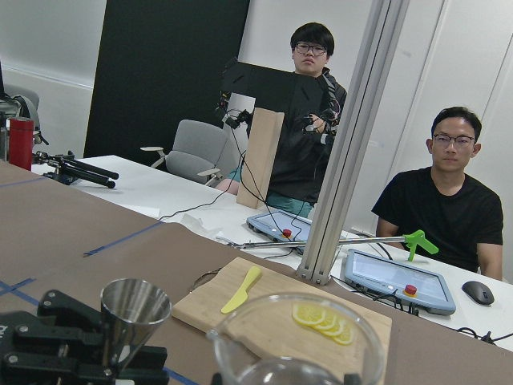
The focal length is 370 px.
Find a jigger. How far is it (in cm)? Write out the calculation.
Pixel: (136, 306)
Opposite edges: (101, 300), (147, 339)
Span in pixels = √((147 - 101)² + (339 - 300)²) = 60 px
Actual span ≈ 4.1 cm
Depth = focal length · actual span / span in pixels = 370 · 4.1 / 60 = 25.3 cm
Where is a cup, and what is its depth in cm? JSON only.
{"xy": [275, 340], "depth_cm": 23.3}
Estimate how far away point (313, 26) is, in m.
1.650
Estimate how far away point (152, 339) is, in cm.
53.4
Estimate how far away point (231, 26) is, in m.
2.600
